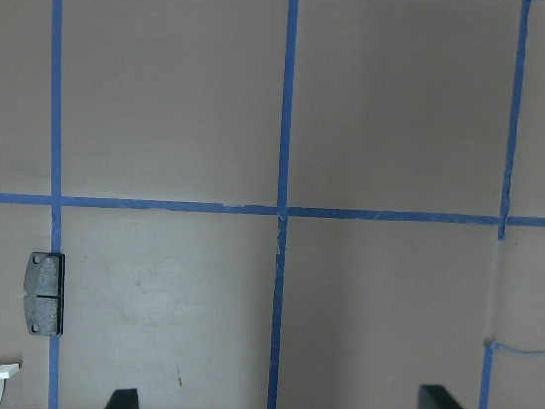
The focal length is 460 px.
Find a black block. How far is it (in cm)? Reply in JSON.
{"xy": [45, 294], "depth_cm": 49.3}
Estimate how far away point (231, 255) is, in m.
0.502
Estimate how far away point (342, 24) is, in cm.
46.6
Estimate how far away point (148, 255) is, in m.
0.499
